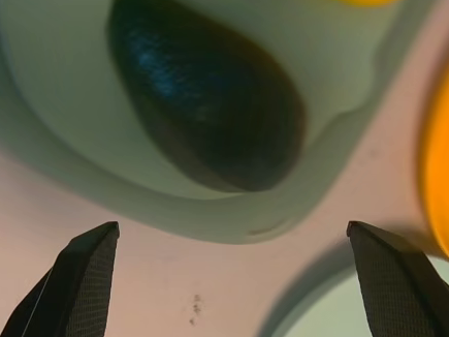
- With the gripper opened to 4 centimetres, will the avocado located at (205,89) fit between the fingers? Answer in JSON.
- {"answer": false}
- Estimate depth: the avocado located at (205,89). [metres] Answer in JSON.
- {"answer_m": 0.182}
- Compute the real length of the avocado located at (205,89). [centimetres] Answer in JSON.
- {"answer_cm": 11.6}
